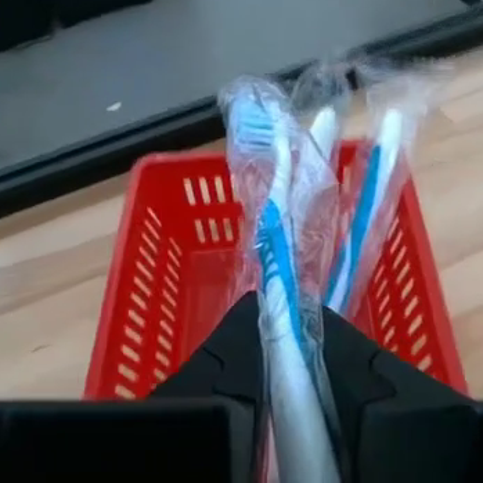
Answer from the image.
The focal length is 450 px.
Tell me the end-effector-frame translation to the wrapped blue toothbrush at 274,248.
Answer:
left 0.1 cm, up 1.4 cm, forward 1.0 cm
Can you see if the red bin at 172,289 is left of the fingertips?
Answer:
yes
Estimate the camera's range to the red bin at 172,289.
Answer:
around 20.2 cm
